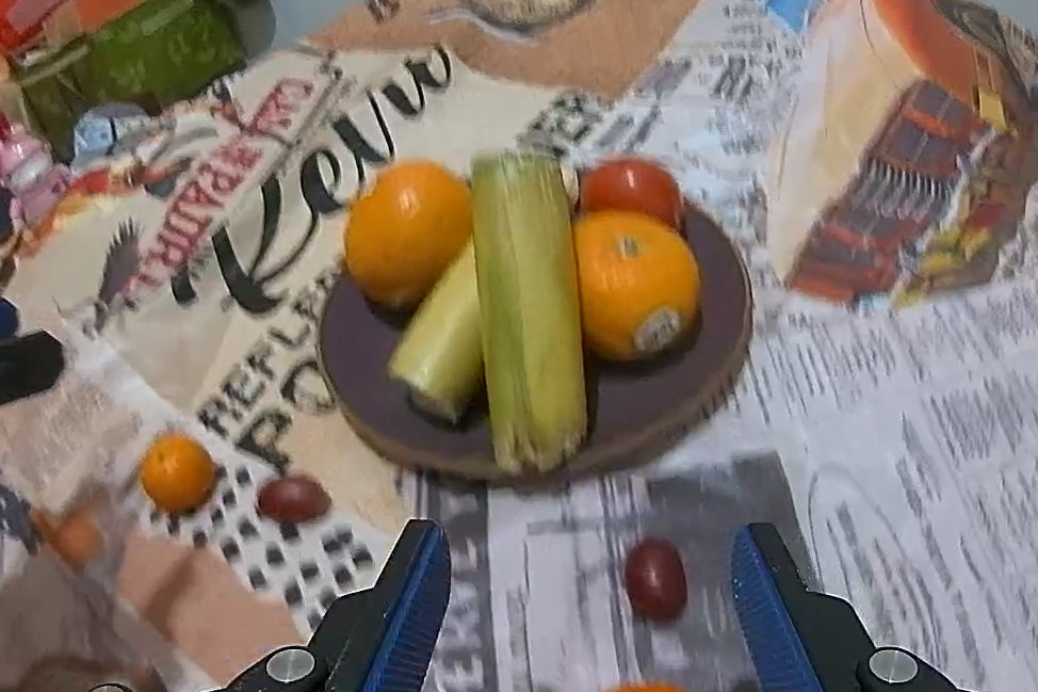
1. How far apart are the dark plum seen at (657, 577) and the plate seen at (713, 335) in real space, point to point? Report lengths in centimetres. Just the number.
10.9
2. Please work out how wide the dark plum is. Report lengths in centimetres. Just the number.
2.1
3. What depth would a depth sensor at the camera report for the dark plum? Report lengths in centimetres. Just the number.
20.5
